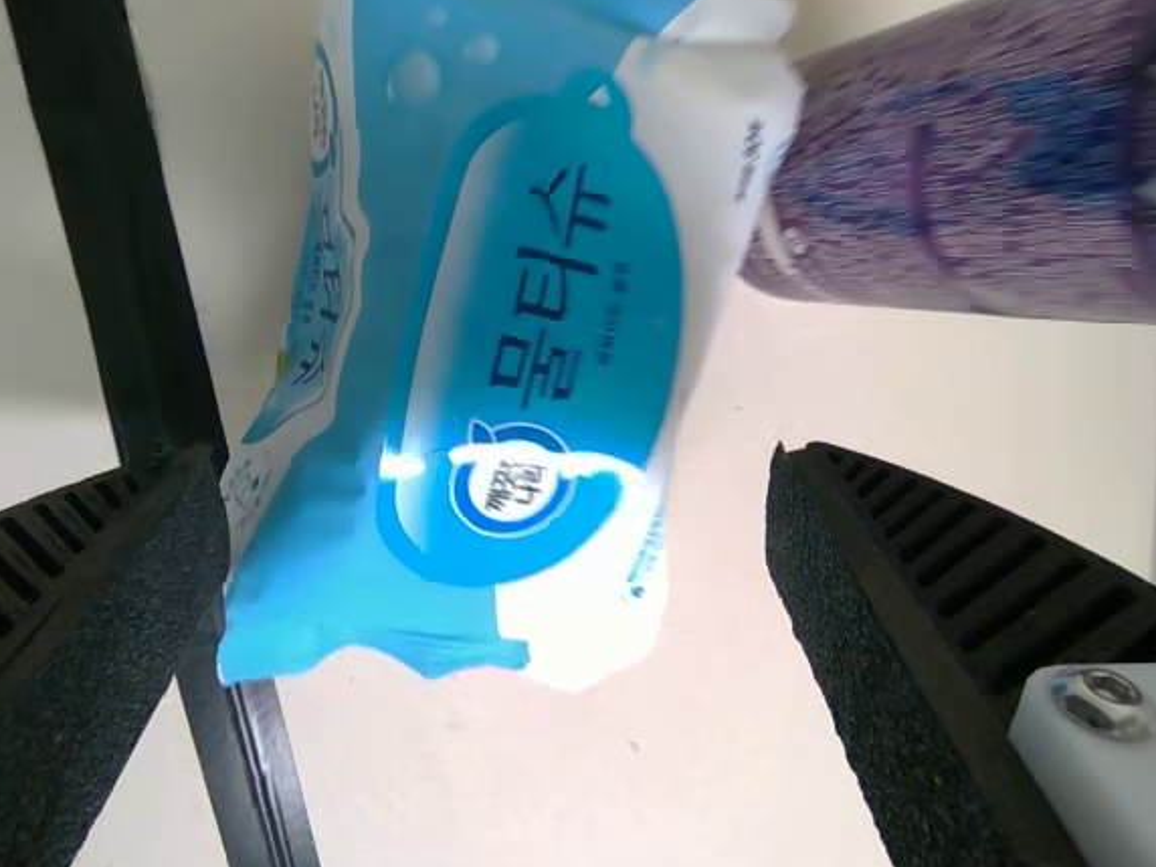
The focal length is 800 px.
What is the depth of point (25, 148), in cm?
13.9
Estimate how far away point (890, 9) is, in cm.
20.2
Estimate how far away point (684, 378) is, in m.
0.128
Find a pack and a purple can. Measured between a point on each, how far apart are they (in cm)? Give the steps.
Pack: at (552, 338), depth ≈ 11.9 cm
Purple can: at (1017, 160), depth ≈ 11.5 cm
Gap across the image ≈ 7.3 cm
Depth gap = 11.9 - 11.5 = 0.4 cm
Straight-line distance = √(gap across the image² + depth gap²) = √(7.3² + 0.4²) = 7.3 cm
